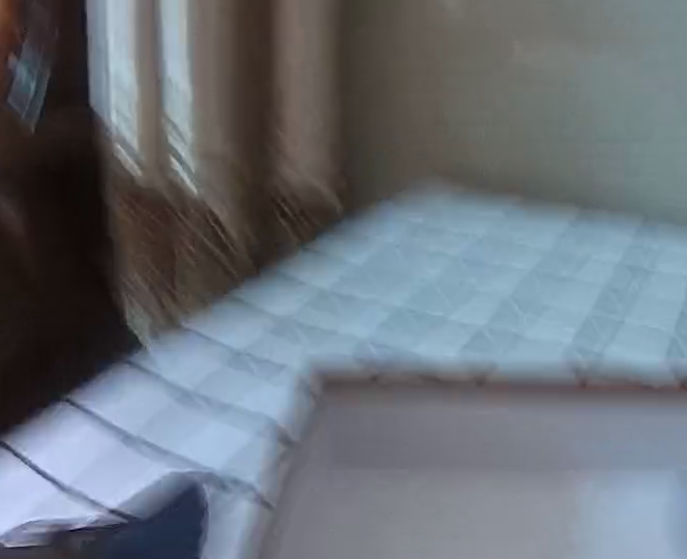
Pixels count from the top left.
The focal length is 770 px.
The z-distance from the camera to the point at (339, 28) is 68cm.
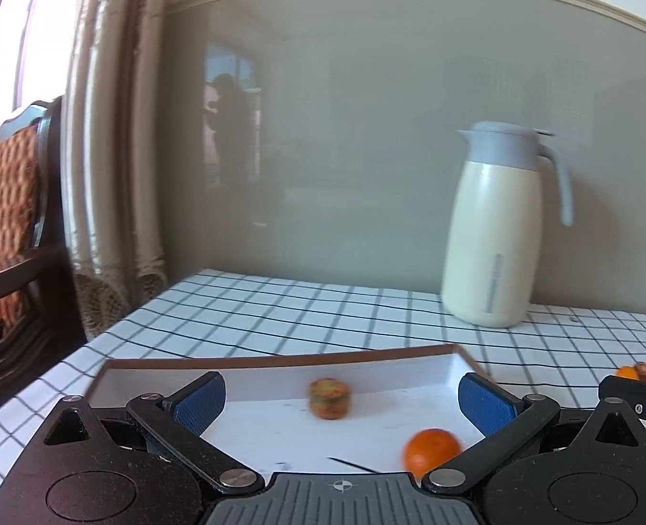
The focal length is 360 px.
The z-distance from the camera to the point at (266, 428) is 27cm.
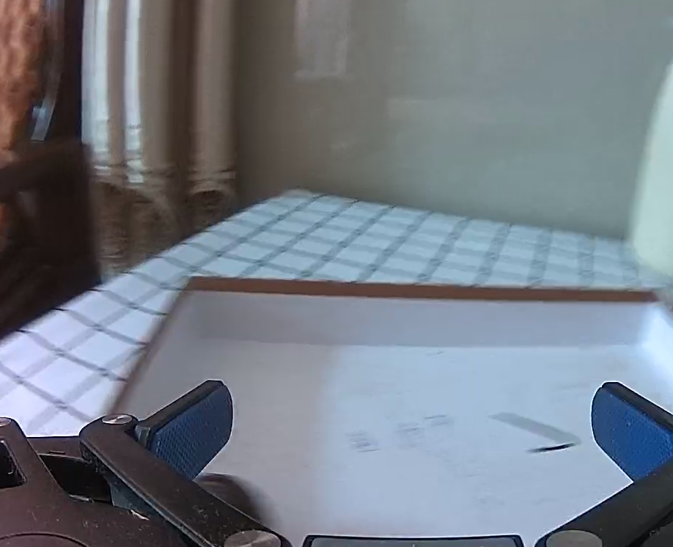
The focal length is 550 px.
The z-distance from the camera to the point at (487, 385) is 33cm.
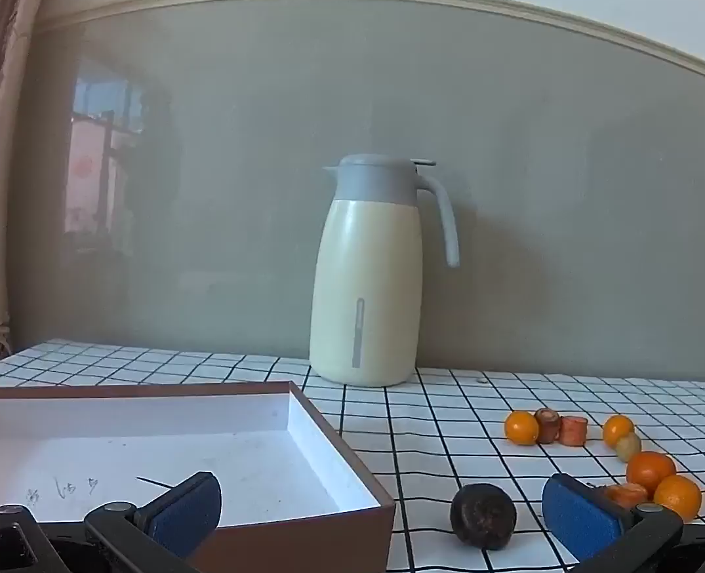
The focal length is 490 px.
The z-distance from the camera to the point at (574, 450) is 42cm.
